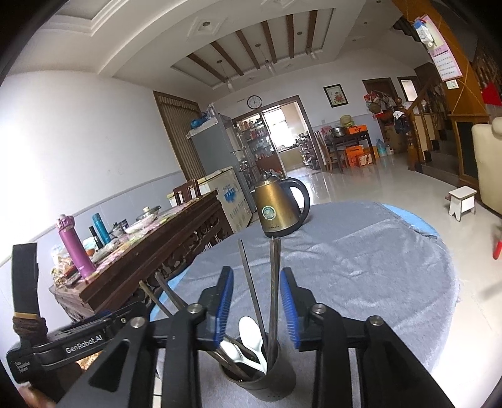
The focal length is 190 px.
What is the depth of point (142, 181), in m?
1.87
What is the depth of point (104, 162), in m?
1.38
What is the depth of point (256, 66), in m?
3.07
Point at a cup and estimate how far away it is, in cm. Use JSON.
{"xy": [267, 380], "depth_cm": 16.2}
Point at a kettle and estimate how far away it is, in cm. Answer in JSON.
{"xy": [279, 207], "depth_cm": 68.1}
